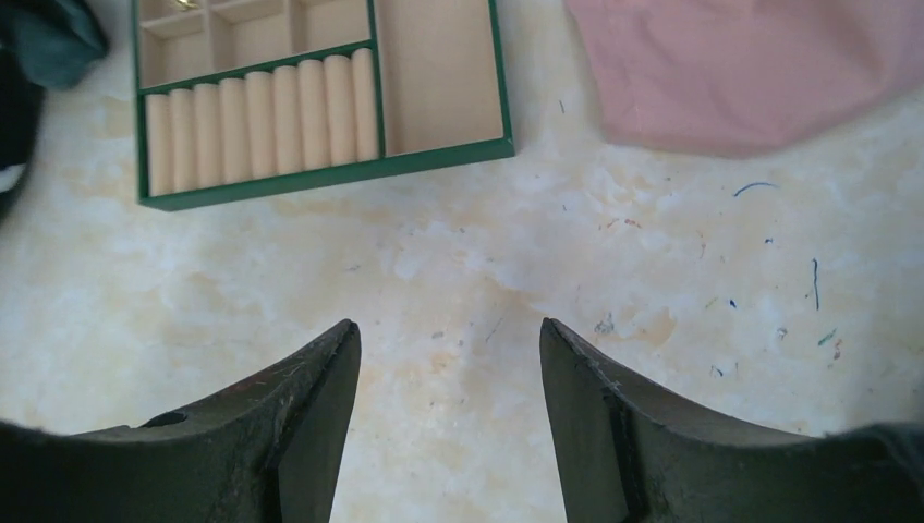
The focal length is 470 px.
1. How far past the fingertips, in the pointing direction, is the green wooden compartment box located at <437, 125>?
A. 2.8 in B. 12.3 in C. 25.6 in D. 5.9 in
D
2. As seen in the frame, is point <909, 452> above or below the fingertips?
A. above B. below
B
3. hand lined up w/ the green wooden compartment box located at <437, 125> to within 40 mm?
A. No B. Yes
B
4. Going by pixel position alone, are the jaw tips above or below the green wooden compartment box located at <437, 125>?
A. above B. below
B
